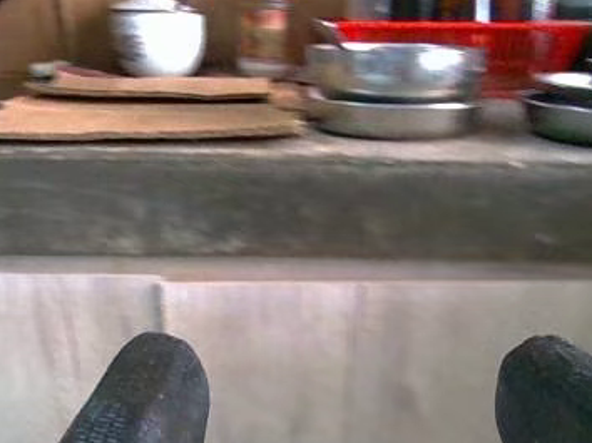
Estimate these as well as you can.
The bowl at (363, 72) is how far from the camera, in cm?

52.2 cm or so.

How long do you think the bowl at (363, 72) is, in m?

Best guess, 0.137 m.

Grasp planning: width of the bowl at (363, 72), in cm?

About 4.2 cm, judging by the image.

